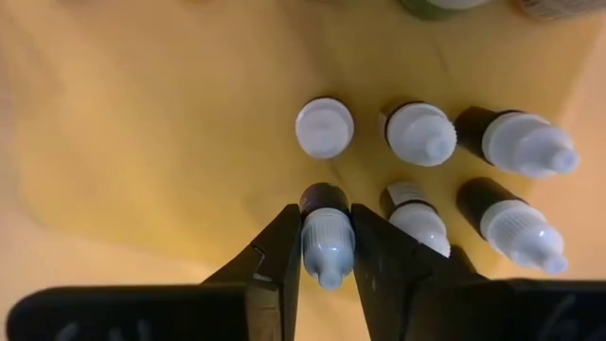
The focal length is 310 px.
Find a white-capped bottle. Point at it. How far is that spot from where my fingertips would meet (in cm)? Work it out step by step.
Where the fingertips would meet: at (331, 223), depth ≈ 10.9 cm
White-capped bottle: at (509, 137), depth ≈ 8.5 cm
Ahead = object depth - fingertip depth = 8.5 - 10.9 = -2.4 cm
Right of the fingertips ≈ 4.8 cm
Down from the fingertips ≈ -2.8 cm
Total distance = √(ahead² + right² + down²) = √((-2.4)² + 4.8² + (-2.8)²) = 6.1 cm
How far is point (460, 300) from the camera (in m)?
0.048
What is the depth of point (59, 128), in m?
0.143
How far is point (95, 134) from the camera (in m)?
0.142
